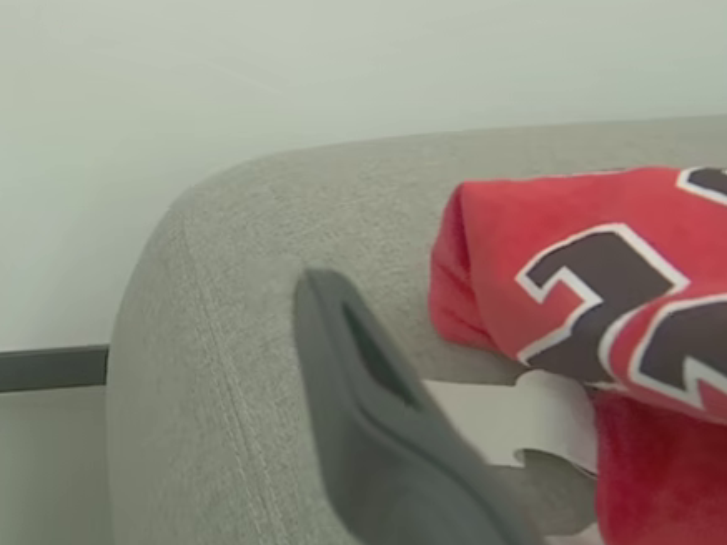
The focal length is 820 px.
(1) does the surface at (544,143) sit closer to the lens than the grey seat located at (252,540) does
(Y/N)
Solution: N
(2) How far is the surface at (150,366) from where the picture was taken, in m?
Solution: The surface at (150,366) sits about 0.349 m away.
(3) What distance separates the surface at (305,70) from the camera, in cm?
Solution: Estimated at 67.3 cm.
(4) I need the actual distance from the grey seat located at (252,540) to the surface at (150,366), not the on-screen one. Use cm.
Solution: Best guess: 12.3 cm.
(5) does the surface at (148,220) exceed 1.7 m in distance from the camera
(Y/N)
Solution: N
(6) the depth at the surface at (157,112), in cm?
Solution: Estimated at 65.2 cm.
